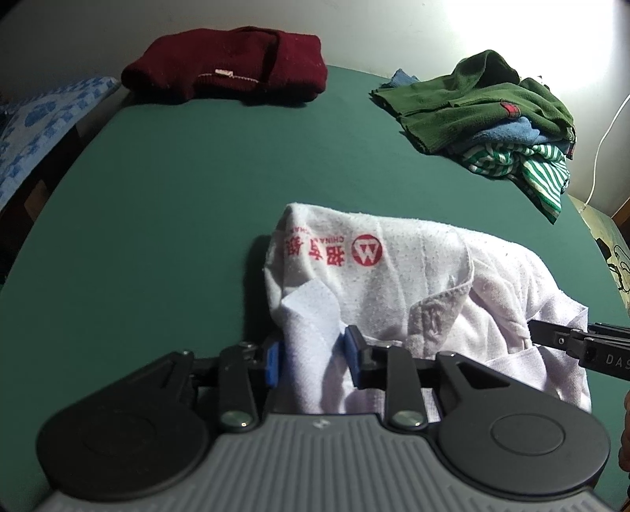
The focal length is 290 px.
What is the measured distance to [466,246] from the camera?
18.1cm

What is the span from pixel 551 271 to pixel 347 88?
1.321ft

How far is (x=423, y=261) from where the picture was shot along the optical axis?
0.567 feet

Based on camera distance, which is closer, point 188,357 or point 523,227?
point 188,357

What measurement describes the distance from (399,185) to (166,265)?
8.94 inches

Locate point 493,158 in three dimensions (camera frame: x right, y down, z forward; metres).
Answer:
(0.226, -0.138, 0.329)

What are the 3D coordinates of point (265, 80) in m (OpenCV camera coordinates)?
(-0.074, -0.229, 0.318)

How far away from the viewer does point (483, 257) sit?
0.630 ft

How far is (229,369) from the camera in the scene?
0.083 m

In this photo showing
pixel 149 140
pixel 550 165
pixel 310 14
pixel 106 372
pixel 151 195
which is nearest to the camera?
pixel 106 372

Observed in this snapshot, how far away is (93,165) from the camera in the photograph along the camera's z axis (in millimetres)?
219

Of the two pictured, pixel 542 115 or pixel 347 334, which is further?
pixel 542 115

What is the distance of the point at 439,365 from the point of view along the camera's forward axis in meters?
0.089

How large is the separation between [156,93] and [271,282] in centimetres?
32.4

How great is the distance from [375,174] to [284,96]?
168 mm

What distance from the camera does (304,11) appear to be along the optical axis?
1.272 feet

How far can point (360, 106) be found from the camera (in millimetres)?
383

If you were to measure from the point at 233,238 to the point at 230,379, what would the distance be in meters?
0.144

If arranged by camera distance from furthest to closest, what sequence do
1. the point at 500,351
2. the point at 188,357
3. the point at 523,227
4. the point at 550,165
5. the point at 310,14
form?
the point at 310,14
the point at 550,165
the point at 523,227
the point at 500,351
the point at 188,357

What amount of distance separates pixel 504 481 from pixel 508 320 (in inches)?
6.57

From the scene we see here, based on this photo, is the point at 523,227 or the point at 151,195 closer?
the point at 151,195

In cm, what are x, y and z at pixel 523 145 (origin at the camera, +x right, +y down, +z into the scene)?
(28.4, -16.6, 32.4)

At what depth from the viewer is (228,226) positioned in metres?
0.212
